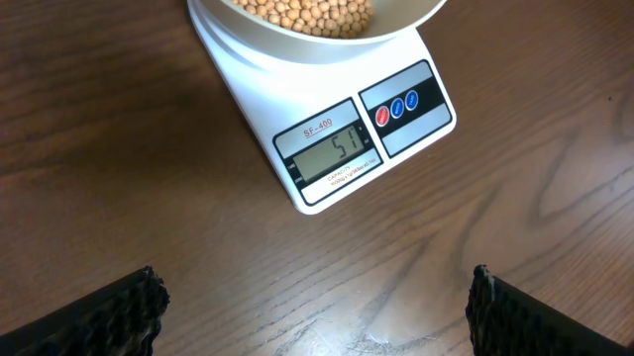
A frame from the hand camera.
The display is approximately 1.9 cm in width.
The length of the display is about 5.0 cm.
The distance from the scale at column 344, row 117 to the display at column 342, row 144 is 2.0 cm.
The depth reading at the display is 23.1 cm.
